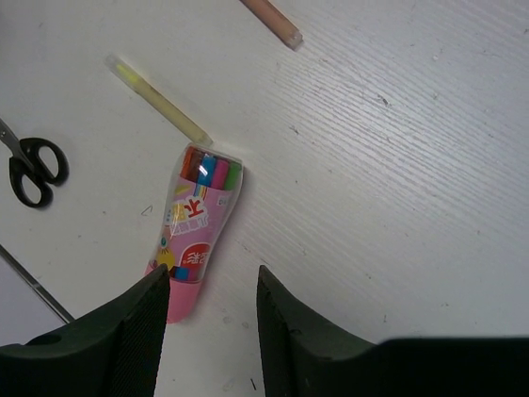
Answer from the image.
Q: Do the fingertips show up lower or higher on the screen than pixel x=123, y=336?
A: The fingertips are higher in the photo.
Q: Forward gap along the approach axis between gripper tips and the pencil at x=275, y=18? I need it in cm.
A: That'd be 20.0 cm.
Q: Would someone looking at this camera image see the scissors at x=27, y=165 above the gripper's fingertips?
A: Yes.
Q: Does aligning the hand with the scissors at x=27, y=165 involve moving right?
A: no
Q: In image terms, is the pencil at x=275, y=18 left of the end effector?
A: no
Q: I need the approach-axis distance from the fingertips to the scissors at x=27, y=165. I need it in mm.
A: Close to 184 mm.
